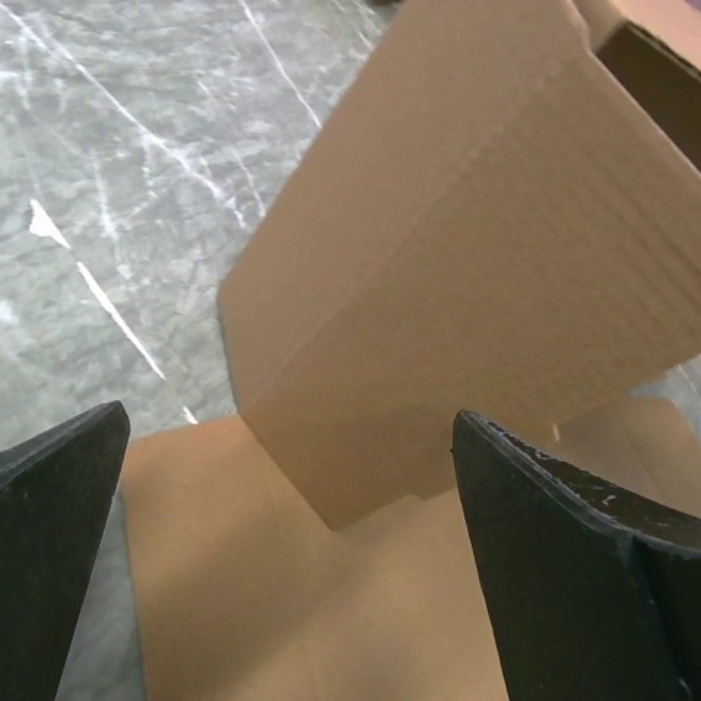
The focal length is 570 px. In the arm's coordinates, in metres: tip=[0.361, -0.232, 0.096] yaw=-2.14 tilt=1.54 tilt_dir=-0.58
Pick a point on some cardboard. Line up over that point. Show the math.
Cardboard: at (520, 225)
Spot straight below the gripper: (197, 525)
Error right in the image ≈ 0.030 m
Error up in the image ≈ 0.027 m
Image right, in the arm's axes = (cos(yaw), sin(yaw)) = (cos(-2.14), sin(-2.14)) = (-0.539, -0.842)
Image up, in the arm's axes = (-sin(yaw), cos(yaw)) = (0.842, -0.539)
Move = error right * image right + error up * image up = 0.030 * (-0.539, -0.842) + 0.027 * (0.842, -0.539) = (0.007, -0.040) m
New position = tip + move = (0.361, -0.232) + (0.007, -0.040) = (0.368, -0.272) m
Distance to move = sqrt(0.007^2 + (-0.040)^2) = 0.041 m
Lined up already (within 0.02 m)? 0.041 >= 0.02, so no
